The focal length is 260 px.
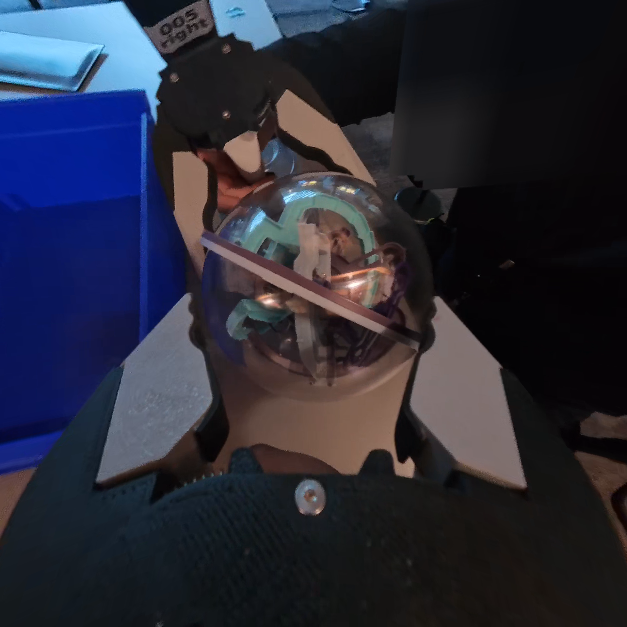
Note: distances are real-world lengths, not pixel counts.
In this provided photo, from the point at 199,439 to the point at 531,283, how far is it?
39.9cm

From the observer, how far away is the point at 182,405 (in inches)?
2.81

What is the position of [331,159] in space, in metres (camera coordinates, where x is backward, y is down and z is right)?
(-0.186, -0.109, 0.013)

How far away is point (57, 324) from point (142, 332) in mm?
180

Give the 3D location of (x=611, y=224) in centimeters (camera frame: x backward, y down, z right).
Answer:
(-24.3, -8.2, 27.5)

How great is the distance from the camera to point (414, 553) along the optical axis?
0.043 metres

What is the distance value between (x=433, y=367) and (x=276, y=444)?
18.8 cm

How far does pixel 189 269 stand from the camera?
0.288m

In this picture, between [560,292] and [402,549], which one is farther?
[560,292]

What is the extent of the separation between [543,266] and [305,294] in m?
0.334

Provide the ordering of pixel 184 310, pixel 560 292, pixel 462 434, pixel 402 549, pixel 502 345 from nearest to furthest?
1. pixel 402 549
2. pixel 462 434
3. pixel 184 310
4. pixel 560 292
5. pixel 502 345

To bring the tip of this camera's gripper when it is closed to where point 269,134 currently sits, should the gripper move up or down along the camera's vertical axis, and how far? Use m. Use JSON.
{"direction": "up", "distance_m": 0.136}

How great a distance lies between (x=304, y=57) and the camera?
0.297 metres

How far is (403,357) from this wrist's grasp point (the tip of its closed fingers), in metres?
0.064

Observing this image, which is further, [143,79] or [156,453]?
[143,79]

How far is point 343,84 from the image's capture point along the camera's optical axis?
320 mm

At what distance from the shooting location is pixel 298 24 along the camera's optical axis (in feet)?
6.176

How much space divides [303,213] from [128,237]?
26.1 cm

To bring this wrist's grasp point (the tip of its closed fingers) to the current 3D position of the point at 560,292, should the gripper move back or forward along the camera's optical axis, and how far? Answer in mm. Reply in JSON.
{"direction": "forward", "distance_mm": 148}

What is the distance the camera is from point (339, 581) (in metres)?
0.040

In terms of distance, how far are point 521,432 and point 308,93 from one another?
0.224m

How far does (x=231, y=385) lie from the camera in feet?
0.806

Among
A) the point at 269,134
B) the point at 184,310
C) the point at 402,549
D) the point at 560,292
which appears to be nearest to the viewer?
the point at 402,549

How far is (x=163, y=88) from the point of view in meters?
0.180

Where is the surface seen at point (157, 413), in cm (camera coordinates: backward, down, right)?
(-6.9, 2.6, -4.1)

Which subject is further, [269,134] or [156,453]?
[269,134]

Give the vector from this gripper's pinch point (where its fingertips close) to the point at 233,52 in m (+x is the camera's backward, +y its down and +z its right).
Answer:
(-0.026, -0.162, -0.054)
